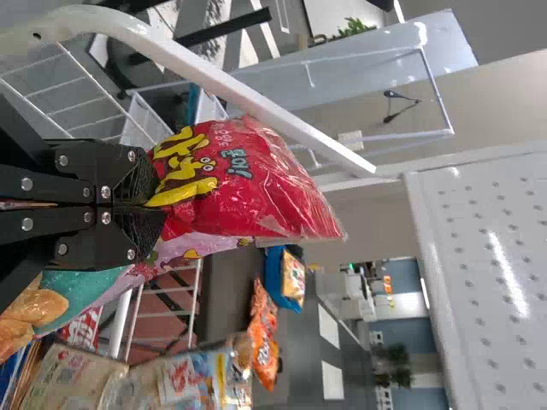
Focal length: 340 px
[request] Give me the depth of the spot at pixel [179, 388]. [cm]
[reply] 27.5 centimeters
[request] Looking at this photo, would you say the spot at pixel [366, 197] is nearer to the camera than the spot at pixel [114, 20]? True or false?
[reply] False
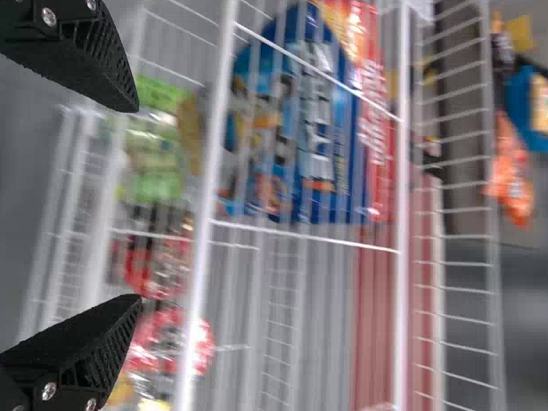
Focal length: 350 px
[request] Give me the depth of the spot at pixel [163, 165]. [cm]
[reply] 72.5 centimeters
[request] Looking at this photo, would you say the spot at pixel [511, 156] is nearer to the camera than the spot at pixel [333, 57]? True or false?
[reply] False
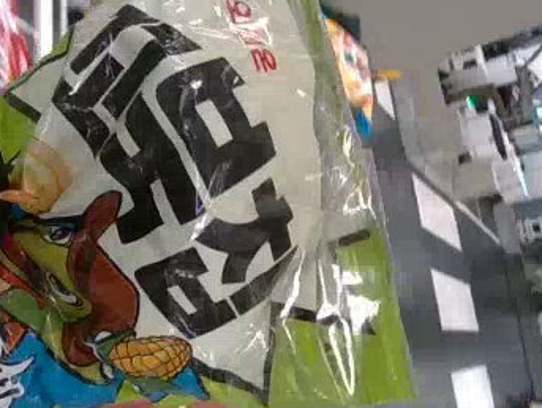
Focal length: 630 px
[request] Give me the depth of the spot at pixel [127, 238]. [cm]
[reply] 16.0 centimeters
[request] Looking at this photo, would you say the spot at pixel [422, 315] is nearer to the camera than the spot at pixel [285, 217]? True or false?
[reply] False
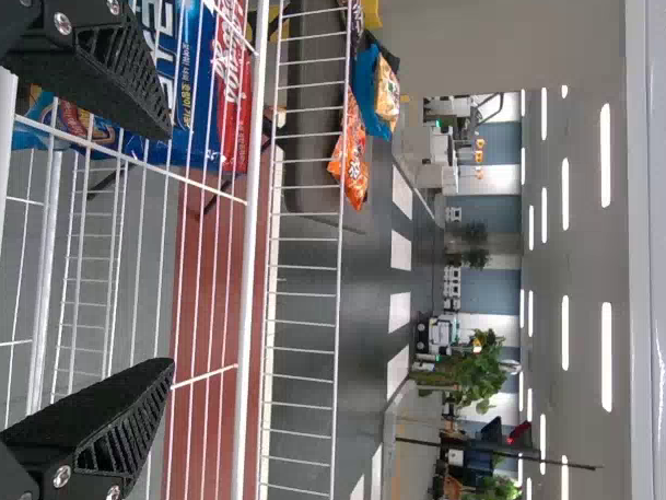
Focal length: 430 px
[request] Give me the depth of the spot at pixel [158, 44]. [cm]
[reply] 38.2 centimeters
[request] Looking at this photo, would you say the spot at pixel [411, 162] is nearer to the camera than the spot at pixel [357, 120]? True or false?
[reply] False
